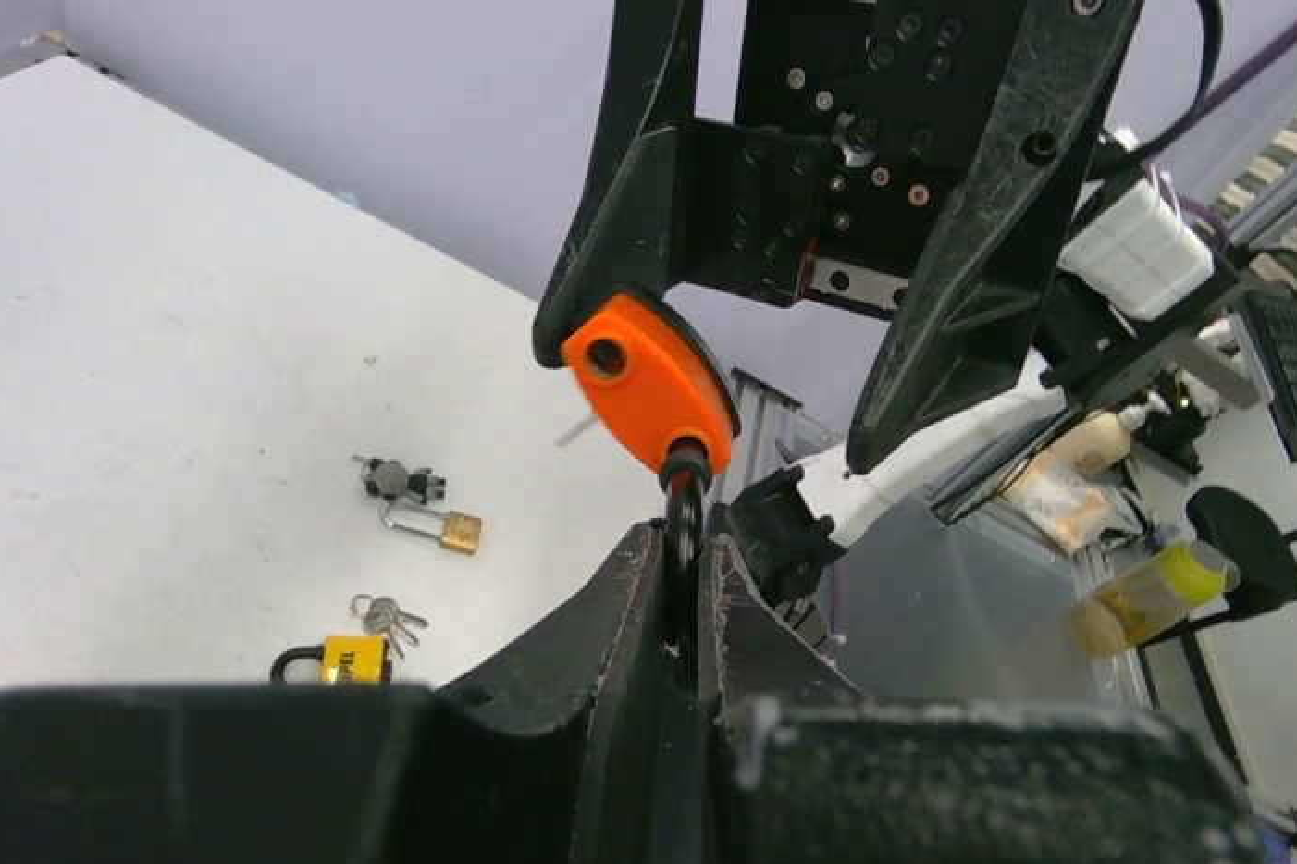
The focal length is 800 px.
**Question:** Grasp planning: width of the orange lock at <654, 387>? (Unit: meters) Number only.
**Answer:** 0.025

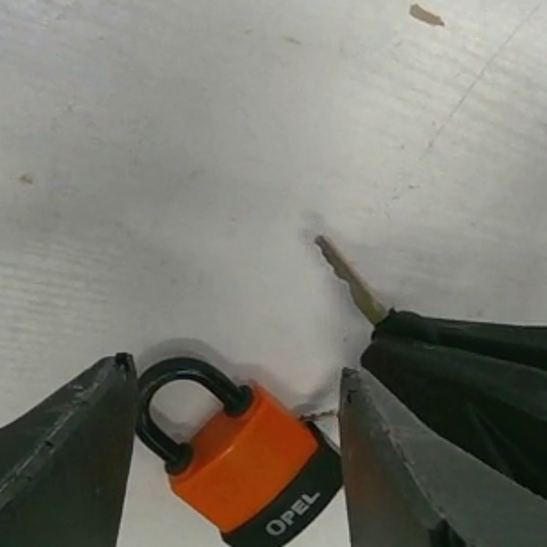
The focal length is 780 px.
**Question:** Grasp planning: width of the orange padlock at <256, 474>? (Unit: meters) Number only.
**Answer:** 0.042

